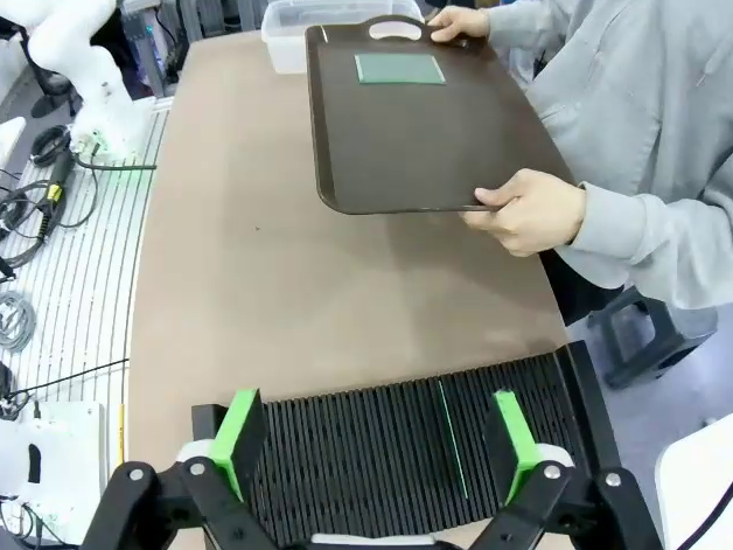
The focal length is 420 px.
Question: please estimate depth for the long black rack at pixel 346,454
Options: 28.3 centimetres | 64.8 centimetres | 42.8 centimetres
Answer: 42.8 centimetres

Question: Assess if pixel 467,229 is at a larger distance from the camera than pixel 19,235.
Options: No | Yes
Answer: No

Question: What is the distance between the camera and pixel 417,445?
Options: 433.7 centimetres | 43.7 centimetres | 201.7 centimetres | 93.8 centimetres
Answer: 43.7 centimetres

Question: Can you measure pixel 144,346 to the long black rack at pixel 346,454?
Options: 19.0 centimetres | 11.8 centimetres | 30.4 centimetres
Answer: 30.4 centimetres

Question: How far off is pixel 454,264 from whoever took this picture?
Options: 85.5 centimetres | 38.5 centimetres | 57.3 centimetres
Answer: 57.3 centimetres

